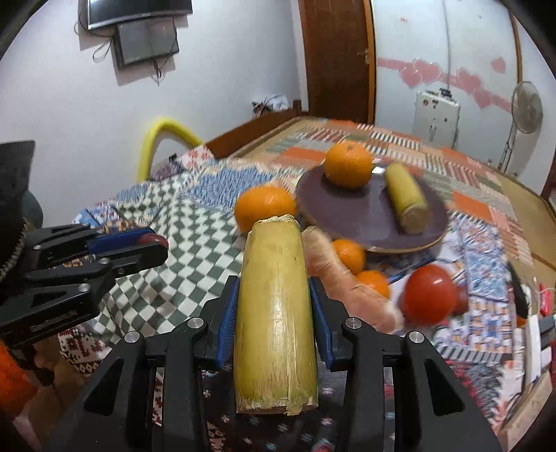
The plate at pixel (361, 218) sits 22.4 cm from the camera.
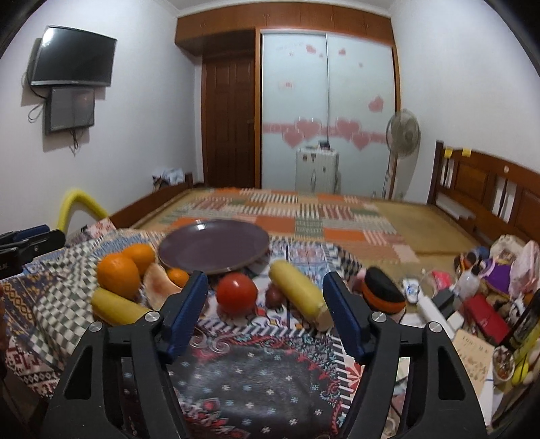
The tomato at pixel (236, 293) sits 21.3 cm from the camera.
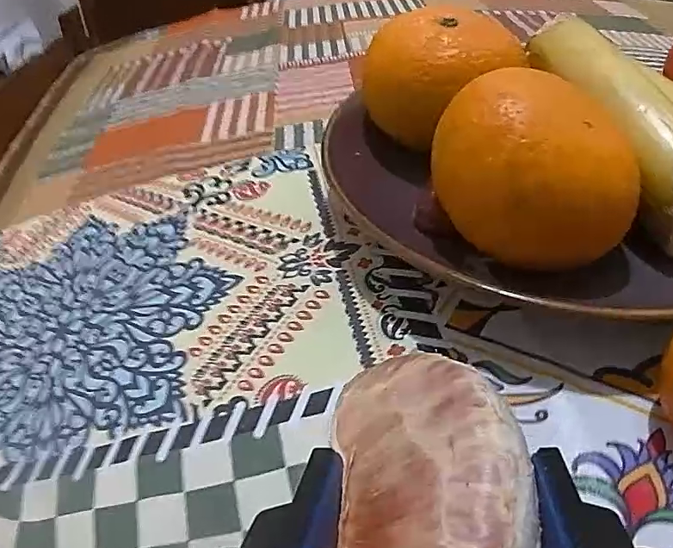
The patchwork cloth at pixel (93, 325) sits 18.4 cm from the camera.
